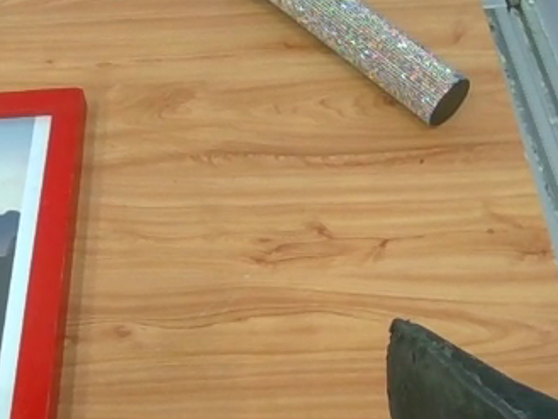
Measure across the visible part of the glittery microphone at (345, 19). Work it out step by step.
Real span ≈ 3.8 cm
Edge pixels: (326, 44), (360, 0)
Span in the image = √((360 - 326)² + (44 - 0)²) = 56 px
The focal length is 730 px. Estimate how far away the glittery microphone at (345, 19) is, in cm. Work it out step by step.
Distance from the camera = focal length · real span / span in the image = 730 · 3.8 / 56 = 49.5 cm
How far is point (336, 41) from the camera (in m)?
0.529
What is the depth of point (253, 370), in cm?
41.5
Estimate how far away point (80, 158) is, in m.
0.507
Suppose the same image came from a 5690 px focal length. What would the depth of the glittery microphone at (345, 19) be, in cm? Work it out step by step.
Distance from the camera = focal length · real span / span in the image = 5690 · 3.8 / 56 = 386.1 cm
